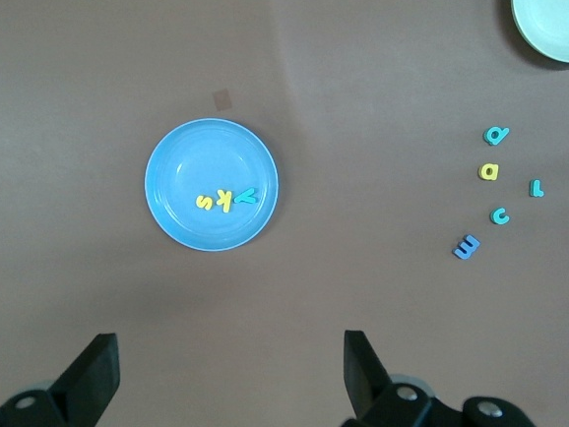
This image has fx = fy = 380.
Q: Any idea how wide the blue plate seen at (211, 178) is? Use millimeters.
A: 198 mm
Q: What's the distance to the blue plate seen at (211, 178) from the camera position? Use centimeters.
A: 58.6 cm
